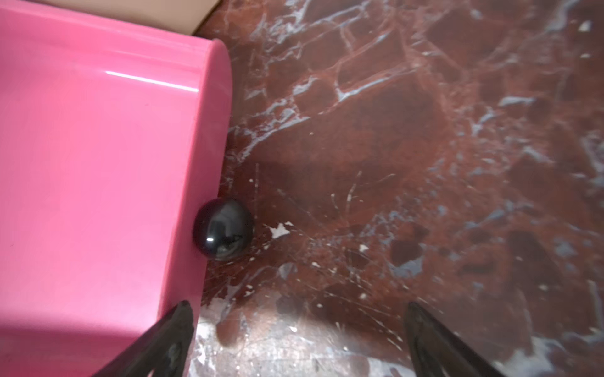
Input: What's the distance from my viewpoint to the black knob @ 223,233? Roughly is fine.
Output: The camera is 10cm from the black knob @ 223,233.
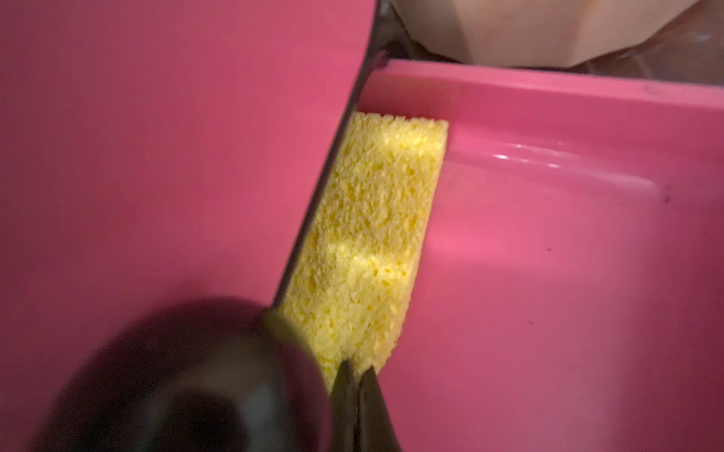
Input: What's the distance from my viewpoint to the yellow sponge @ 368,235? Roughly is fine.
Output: The camera is 9cm from the yellow sponge @ 368,235.
